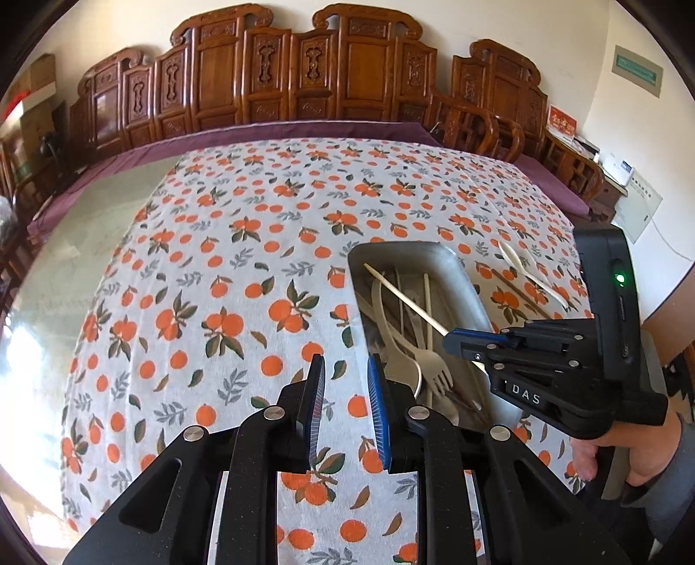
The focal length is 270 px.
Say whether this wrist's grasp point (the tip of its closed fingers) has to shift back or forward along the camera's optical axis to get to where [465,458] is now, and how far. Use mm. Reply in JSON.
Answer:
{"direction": "back", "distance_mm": 66}

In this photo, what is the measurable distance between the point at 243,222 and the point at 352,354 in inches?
9.87

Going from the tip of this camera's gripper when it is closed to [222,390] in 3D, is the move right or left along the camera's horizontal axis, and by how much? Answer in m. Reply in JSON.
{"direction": "left", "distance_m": 0.114}

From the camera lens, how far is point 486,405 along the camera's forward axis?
0.22 metres

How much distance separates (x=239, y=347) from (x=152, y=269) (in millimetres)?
187

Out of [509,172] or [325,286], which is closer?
[325,286]

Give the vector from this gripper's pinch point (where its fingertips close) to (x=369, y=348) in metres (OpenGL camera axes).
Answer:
(0.021, -0.014, -0.113)

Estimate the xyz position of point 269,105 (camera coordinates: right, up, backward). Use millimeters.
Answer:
(-358, 877, -966)

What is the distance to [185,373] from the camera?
21.8cm

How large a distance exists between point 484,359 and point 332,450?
139mm

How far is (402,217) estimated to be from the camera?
39.3 centimetres

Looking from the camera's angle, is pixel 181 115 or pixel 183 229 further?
pixel 181 115

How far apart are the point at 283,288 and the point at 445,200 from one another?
1.110 ft

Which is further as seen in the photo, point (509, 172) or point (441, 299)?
point (509, 172)

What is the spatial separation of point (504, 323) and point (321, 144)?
0.54 metres

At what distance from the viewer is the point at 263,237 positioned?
1.117ft

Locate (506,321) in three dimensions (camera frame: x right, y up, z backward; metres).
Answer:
(0.199, -0.032, -0.290)

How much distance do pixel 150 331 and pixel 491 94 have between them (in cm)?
167.9

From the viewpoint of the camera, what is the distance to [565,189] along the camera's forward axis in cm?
91.4

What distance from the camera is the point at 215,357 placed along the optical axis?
23.4 centimetres

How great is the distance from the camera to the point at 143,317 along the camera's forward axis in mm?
248

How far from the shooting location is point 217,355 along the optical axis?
23.5 cm

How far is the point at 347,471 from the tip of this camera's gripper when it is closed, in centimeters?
12.0

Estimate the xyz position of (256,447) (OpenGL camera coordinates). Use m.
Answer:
(-0.025, -0.042, -0.063)

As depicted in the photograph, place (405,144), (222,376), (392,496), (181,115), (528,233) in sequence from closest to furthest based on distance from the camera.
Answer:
(392,496) < (222,376) < (528,233) < (405,144) < (181,115)

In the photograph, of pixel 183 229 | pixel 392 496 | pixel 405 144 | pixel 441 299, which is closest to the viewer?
pixel 392 496

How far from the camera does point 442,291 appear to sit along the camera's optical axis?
301 millimetres
